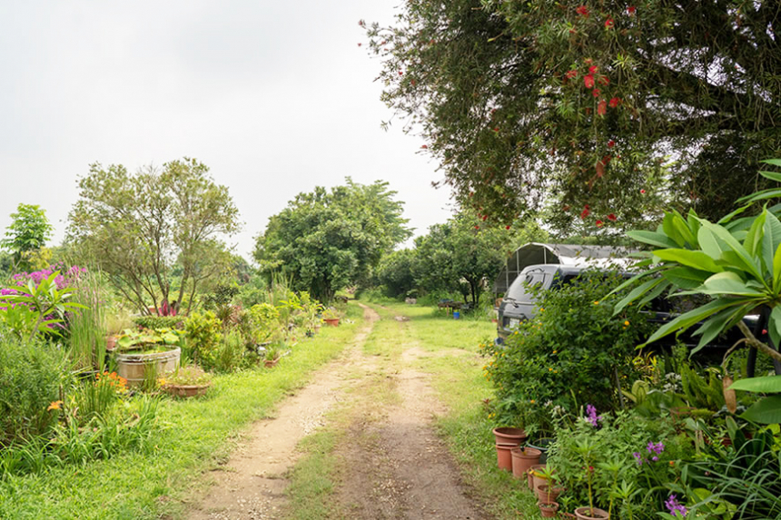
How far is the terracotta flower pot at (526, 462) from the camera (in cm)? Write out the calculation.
Endpoints: (520, 446), (520, 479)
Real size ~ 28.1 cm
Size in the image = 479 - 446 = 33 px
Focal length ~ 460 px
Depth = focal length * real size / size in the image = 460 * 28.1 / 33 = 391.7 cm
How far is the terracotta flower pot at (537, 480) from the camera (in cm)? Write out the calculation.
Endpoints: (533, 465), (533, 491)
Real size ~ 21.4 cm
Size in the image = 491 - 465 = 26 px
Depth = focal length * real size / size in the image = 460 * 21.4 / 26 = 378.6 cm
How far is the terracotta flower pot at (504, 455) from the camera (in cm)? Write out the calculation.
Endpoints: (507, 443), (507, 471)
Real size ~ 25.9 cm
Size in the image = 471 - 443 = 28 px
Depth = focal length * real size / size in the image = 460 * 25.9 / 28 = 425.5 cm
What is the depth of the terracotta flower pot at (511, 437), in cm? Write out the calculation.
Endpoints: (492, 433), (526, 435)
Real size ~ 31.7 cm
Size in the image = sqrt((526 - 492)**2 + (435 - 433)**2) = 34 px
Depth = focal length * real size / size in the image = 460 * 31.7 / 34 = 428.9 cm
